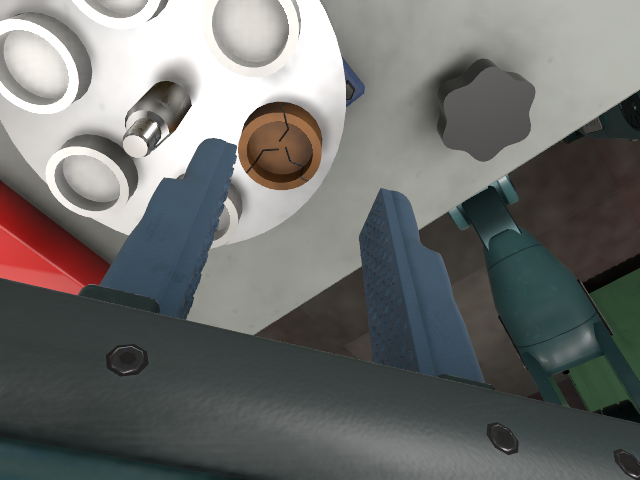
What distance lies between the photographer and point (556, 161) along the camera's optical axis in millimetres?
1199

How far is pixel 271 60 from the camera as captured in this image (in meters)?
0.179

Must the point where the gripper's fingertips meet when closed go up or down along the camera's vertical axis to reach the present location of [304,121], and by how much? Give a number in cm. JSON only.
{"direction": "up", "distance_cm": 3.1}

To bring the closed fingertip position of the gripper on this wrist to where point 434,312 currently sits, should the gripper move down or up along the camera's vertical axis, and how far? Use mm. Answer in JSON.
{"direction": "down", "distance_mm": 31}

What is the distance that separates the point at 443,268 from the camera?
122 mm

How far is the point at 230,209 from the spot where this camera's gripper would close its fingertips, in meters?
0.067

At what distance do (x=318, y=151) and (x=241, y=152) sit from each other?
1.23 inches

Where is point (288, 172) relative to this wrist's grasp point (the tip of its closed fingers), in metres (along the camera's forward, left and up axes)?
(0.057, 0.008, 0.015)

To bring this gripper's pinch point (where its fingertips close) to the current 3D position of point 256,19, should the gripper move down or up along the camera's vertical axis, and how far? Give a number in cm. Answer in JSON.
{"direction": "up", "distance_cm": 6.5}

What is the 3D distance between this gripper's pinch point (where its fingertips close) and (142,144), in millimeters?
56

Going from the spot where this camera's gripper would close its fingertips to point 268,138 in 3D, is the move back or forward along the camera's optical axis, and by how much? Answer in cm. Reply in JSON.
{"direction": "forward", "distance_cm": 4.8}

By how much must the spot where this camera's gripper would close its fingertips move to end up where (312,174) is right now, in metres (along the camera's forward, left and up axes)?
(0.049, -0.003, 0.013)

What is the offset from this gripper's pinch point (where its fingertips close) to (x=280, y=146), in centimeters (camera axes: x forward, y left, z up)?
(5.0, 1.1, 2.5)

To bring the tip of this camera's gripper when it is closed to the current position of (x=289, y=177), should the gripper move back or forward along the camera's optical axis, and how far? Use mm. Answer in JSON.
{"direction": "forward", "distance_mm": 54}

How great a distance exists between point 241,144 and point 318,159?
0.032m

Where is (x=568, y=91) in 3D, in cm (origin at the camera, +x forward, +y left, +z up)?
(24.1, -12.5, 7.5)

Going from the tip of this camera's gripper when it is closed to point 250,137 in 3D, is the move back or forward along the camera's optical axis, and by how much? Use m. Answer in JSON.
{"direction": "forward", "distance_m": 0.048}

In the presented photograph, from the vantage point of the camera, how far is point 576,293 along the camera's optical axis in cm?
59.9

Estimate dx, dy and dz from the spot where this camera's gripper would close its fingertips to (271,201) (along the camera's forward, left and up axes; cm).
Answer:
(7.0, 1.7, 0.3)

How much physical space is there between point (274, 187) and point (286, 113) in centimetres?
3.3
